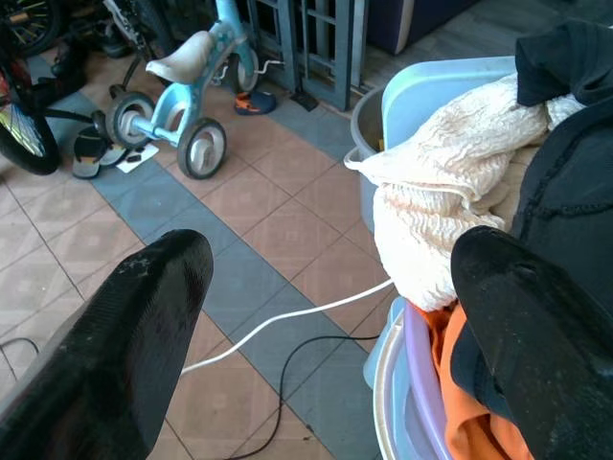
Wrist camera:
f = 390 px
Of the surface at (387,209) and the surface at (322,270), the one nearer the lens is the surface at (387,209).
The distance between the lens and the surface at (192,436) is 75.8 centimeters.
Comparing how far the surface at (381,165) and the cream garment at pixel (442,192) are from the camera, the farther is the surface at (381,165).
